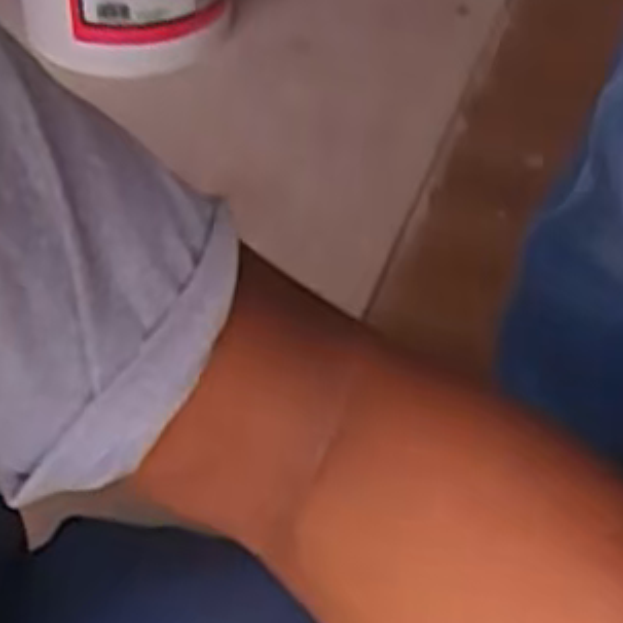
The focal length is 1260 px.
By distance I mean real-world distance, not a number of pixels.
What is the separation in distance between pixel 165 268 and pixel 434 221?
1.069m

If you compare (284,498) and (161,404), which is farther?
(284,498)

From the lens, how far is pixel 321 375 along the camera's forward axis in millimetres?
378

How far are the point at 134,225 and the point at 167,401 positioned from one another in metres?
0.046

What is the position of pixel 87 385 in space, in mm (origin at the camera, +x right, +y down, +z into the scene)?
(-57, 19, 320)

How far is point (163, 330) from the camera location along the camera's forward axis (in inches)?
12.70

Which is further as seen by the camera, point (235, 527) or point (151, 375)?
point (235, 527)

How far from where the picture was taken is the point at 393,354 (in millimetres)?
390

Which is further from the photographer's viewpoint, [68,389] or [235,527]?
[235,527]

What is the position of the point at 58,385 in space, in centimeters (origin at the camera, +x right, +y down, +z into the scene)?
(-6.5, 1.9, 32.0)

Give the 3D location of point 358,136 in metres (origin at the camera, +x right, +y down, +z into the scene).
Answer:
(0.055, -0.206, 1.481)

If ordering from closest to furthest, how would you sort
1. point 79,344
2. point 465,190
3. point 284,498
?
point 79,344 < point 284,498 < point 465,190

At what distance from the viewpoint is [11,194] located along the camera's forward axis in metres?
0.293

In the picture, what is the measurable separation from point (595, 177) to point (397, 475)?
0.321 m

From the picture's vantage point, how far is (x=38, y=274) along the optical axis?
30.3 centimetres

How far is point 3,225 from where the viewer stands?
0.293m

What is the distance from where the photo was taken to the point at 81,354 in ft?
1.034

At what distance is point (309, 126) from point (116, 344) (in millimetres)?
1213

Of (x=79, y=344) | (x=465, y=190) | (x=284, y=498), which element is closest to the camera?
(x=79, y=344)

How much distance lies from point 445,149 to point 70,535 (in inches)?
40.76

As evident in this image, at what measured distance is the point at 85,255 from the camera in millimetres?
312

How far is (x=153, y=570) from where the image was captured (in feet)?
1.654
